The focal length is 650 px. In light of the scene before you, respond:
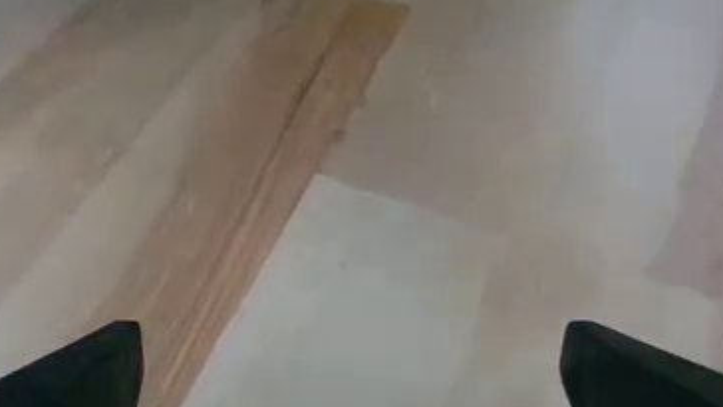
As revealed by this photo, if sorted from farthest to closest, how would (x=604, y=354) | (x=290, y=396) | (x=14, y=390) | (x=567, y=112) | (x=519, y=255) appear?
(x=567, y=112)
(x=519, y=255)
(x=290, y=396)
(x=604, y=354)
(x=14, y=390)

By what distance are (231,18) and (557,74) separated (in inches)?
3.70

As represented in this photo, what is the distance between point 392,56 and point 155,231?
0.084 metres

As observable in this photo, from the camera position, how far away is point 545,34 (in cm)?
19.3

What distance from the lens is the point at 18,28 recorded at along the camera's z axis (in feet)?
0.603

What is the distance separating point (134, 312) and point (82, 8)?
0.359 feet

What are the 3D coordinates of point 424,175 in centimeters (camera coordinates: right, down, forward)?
(1.5, -0.7, 15.8)

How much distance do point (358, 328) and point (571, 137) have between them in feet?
0.253

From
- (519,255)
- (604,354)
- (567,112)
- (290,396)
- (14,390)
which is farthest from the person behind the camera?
(567,112)

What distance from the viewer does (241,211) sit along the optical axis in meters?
0.148

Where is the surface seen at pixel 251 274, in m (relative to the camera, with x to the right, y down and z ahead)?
(-0.024, 0.016, 0.137)

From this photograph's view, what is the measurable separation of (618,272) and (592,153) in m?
0.035

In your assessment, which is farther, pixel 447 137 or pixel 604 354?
pixel 447 137

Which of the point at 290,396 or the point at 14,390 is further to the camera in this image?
the point at 290,396

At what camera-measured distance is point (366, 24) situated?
192 millimetres

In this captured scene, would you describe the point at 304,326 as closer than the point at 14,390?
No

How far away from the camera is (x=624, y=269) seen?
0.476ft

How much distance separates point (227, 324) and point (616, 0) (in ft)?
0.507

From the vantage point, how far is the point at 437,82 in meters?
0.179

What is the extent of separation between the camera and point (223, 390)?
0.121 meters

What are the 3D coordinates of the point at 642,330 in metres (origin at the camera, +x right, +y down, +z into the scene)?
(0.057, 0.026, 0.136)

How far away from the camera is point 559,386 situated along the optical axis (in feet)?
0.416

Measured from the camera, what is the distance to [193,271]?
0.137 meters
